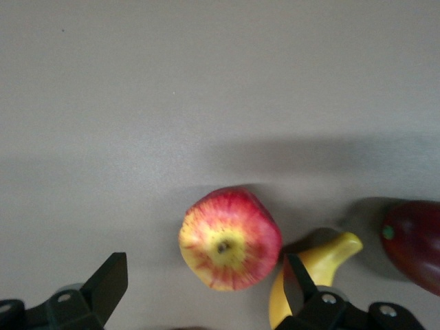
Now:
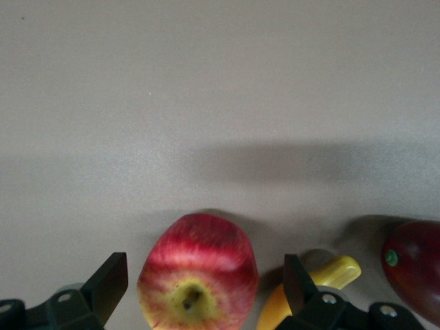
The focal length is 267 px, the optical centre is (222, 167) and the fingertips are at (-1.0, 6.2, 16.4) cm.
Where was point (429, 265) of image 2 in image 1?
[420, 237]
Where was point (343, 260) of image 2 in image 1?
[346, 235]
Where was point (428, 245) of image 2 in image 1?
[422, 221]
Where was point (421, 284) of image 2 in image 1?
[414, 253]
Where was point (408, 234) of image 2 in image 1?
[404, 213]
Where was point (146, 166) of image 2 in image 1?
[171, 156]
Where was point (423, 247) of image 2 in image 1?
[418, 224]
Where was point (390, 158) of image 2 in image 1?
[390, 146]
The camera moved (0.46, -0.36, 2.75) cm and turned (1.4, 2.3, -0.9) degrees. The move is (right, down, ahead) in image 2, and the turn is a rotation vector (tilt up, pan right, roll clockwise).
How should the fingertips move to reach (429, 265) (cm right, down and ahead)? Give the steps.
Match in image 1: (420, 237)
Lens distortion: small
With the camera's turn undone = (420, 237) rotated by (-1.4, -2.3, 0.9) degrees = (404, 245)
Parallax in x = 404 - 429 = -25 px
Pixels from centre = 404 - 222 = 182 px
Depth = (focal length * move right - pixels from centre * move ahead) / parallax = (267 * 0.46 - 182 * 2.75) / (-25) = (122.82 - 500.5) / (-25) = -377.68 / (-25) = 15.1 cm
Right of the camera = (x - centre x) * depth / focal length = (429 - 222) * 15.1 / 267 = 11.7 cm
Down from the camera = (y - centre y) * depth / focal length = (265 - 167) * 15.1 / 267 = 5.5 cm
From the fingertips = (right, down, depth) - fingertips = (11.7, 5.5, 15.1) - (-1.0, 6.2, 16.4) = (12.7, -0.7, -1.3) cm
Would closing now pinch that exact spot? no
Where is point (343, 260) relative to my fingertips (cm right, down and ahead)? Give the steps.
Match in image 1: (346, 235)
Lens distortion: small
With the camera's turn undone = (346, 235) rotated by (-1.4, -2.3, 0.9) degrees = (333, 243)
Parallax in y = 243 - 260 = -17 px
Pixels from centre = 243 - 167 = 76 px
Depth = (focal length * move down - pixels from centre * move ahead) / parallax = (267 * (-0.36) - 76 * 2.75) / (-17) = (-96.12 - 209) / (-17) = -305.12 / (-17) = 17.9 cm
Right of the camera = (x - centre x) * depth / focal length = (343 - 222) * 17.9 / 267 = 8.1 cm
Down from the camera = (y - centre y) * depth / focal length = (260 - 167) * 17.9 / 267 = 6.2 cm
From the fingertips = (right, down, depth) - fingertips = (8.1, 6.2, 17.9) - (-1.0, 6.2, 16.4) = (9.1, 0.0, 1.5) cm
Would closing now pinch that exact spot? no
